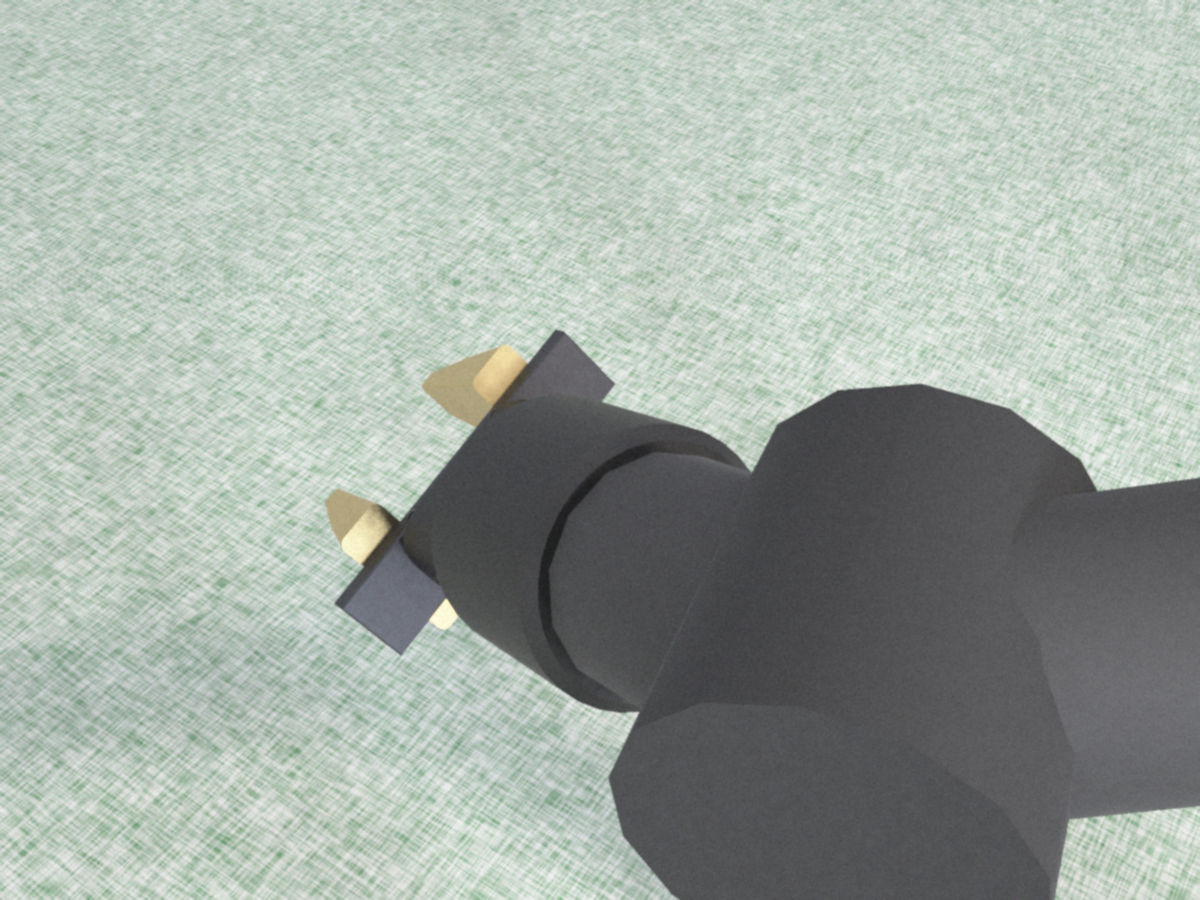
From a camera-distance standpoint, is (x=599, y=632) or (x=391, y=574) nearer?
(x=599, y=632)

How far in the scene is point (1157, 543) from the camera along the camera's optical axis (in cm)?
21.4

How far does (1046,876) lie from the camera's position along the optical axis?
7.65 inches

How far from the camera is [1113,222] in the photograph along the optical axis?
1.174 m

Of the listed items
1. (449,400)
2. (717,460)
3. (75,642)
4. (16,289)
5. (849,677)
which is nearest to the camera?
(849,677)

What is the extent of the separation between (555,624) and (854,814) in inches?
3.78

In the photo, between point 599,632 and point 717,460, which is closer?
point 599,632

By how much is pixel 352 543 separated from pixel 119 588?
1.766 ft

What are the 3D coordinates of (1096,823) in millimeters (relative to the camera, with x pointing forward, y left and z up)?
(754, -266, -200)

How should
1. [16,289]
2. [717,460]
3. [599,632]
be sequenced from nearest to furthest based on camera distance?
[599,632]
[717,460]
[16,289]

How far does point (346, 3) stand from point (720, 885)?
1.319m

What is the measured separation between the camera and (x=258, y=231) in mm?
1120

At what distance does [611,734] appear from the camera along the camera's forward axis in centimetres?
78.4

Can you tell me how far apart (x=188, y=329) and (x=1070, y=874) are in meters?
0.693

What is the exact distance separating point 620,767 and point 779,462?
0.201ft

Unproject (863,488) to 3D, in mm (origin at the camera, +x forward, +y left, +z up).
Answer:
(224, -42, -6)

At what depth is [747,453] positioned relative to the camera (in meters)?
0.954

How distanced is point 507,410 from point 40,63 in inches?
45.19

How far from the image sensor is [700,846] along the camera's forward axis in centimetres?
22.3

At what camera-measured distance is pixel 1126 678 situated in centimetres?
20.7

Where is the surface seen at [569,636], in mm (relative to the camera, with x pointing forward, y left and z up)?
(281, 6, -37)

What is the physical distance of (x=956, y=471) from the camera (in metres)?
0.226
